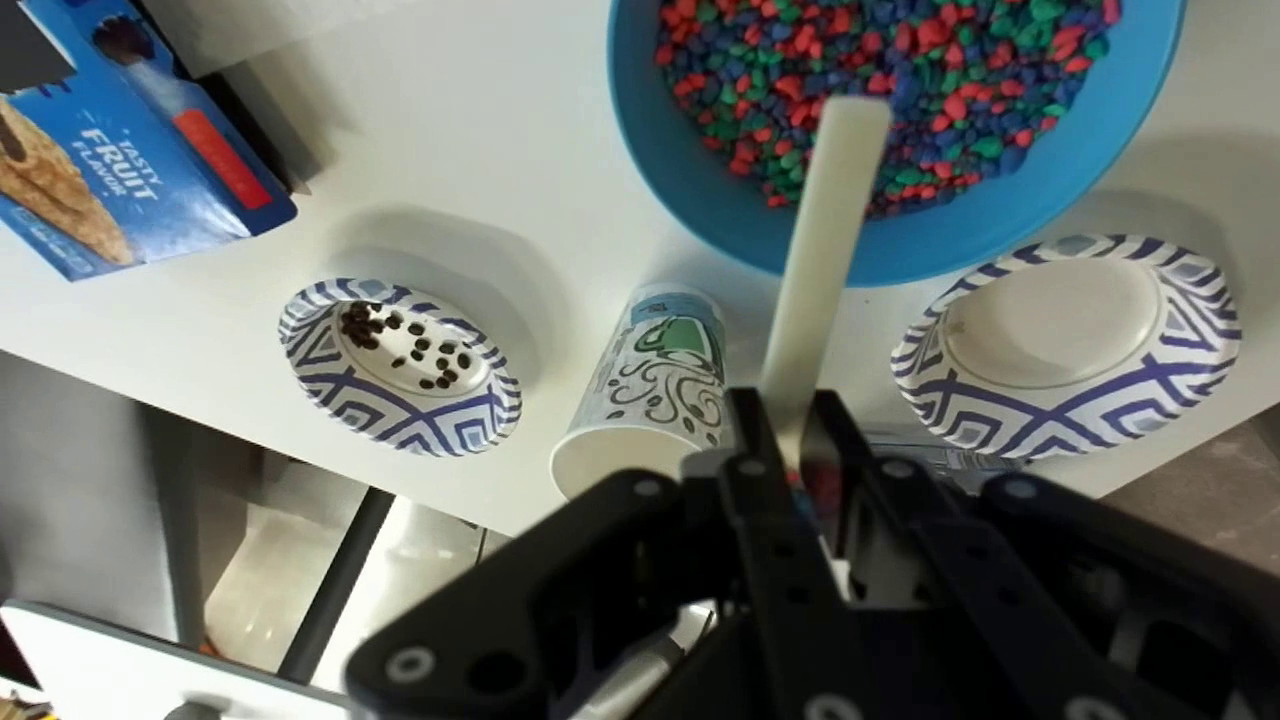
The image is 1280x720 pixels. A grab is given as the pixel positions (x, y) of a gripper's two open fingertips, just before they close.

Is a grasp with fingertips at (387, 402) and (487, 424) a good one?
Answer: No

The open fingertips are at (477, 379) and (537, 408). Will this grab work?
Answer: Yes

